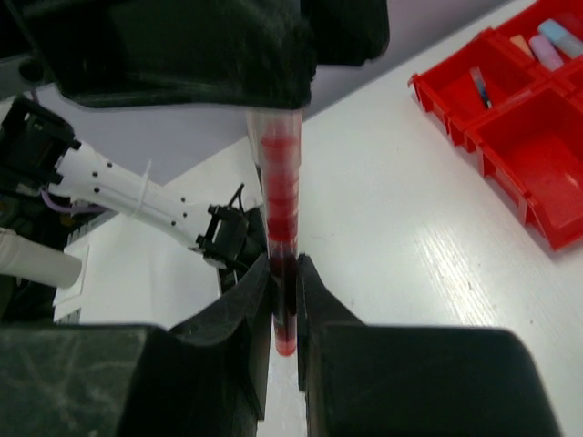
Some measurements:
the point at (210,313) z distance from camera - 8 cm
farther one between the point at (413,389) and the point at (434,44) - The point at (434,44)
nearer of the point at (398,286) and the point at (184,141) - The point at (398,286)
distance from camera to the point at (137,134) - 72 cm
